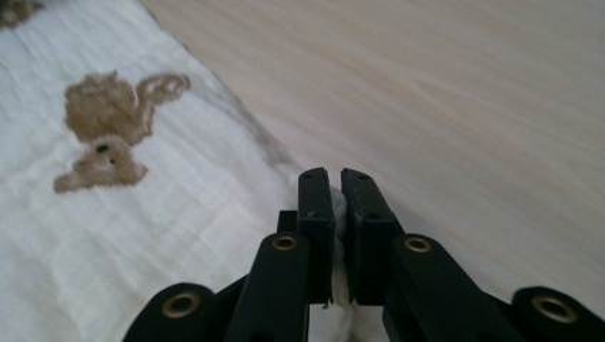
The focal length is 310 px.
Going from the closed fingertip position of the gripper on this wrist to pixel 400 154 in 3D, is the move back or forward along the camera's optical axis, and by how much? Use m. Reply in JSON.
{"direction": "forward", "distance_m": 0.026}

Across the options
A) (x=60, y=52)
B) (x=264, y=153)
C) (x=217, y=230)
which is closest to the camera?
(x=217, y=230)

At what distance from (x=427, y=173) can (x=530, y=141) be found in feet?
0.16

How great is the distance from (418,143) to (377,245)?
0.08m

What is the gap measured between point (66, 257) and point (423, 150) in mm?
142

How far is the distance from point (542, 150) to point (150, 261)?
0.533ft

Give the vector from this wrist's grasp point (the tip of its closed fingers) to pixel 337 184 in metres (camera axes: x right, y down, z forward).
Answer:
(0.006, -0.001, 0.019)

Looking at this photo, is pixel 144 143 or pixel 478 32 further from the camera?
pixel 478 32

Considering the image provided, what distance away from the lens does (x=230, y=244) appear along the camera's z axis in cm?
9.8

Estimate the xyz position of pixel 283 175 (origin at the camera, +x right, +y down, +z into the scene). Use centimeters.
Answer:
(-0.7, 0.2, 11.7)

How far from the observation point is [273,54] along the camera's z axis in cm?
17.3

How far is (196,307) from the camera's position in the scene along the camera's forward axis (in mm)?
55

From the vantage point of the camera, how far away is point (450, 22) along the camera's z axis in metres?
0.18

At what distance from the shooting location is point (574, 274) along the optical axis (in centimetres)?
11.1

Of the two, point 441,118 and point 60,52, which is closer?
point 441,118

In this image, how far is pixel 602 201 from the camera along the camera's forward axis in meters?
0.12

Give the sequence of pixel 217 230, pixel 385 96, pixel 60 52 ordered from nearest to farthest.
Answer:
pixel 217 230 → pixel 385 96 → pixel 60 52

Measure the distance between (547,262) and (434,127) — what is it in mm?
69

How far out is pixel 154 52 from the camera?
0.588ft

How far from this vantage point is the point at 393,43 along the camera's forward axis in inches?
6.74

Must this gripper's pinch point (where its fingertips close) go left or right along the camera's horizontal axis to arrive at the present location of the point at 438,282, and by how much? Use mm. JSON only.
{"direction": "right", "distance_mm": 17}

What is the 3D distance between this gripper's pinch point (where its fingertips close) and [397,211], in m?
0.03

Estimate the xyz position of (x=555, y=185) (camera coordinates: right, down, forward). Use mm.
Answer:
(105, 6, 127)

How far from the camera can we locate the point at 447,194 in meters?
0.13

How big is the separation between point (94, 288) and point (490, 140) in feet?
0.53

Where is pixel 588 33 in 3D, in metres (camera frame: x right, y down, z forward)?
(0.154, -0.074, 0.166)

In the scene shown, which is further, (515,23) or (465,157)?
(515,23)
